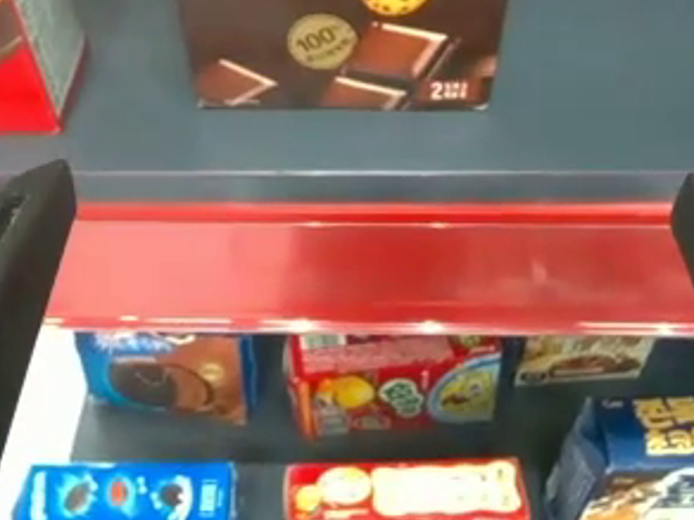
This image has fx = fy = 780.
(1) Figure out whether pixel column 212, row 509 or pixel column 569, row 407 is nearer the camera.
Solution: pixel column 212, row 509
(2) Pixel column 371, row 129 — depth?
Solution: 22.9cm
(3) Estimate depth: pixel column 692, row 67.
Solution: 24.9cm
